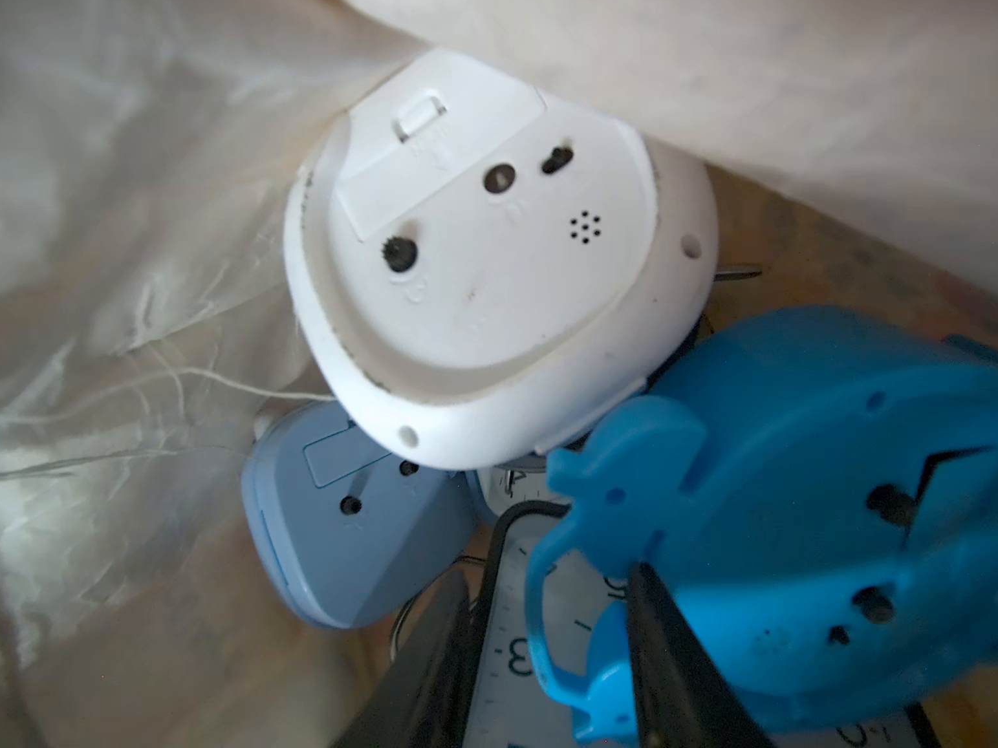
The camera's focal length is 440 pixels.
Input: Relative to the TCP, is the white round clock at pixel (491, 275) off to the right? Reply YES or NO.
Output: NO
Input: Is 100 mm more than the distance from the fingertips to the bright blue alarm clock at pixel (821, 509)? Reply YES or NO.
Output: YES
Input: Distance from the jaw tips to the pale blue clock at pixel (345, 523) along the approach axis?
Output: 65 mm
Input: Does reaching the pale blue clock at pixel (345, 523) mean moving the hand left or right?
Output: left
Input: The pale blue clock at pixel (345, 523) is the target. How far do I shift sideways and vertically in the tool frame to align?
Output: left 79 mm, down 47 mm
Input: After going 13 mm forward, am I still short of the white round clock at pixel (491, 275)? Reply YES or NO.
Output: YES
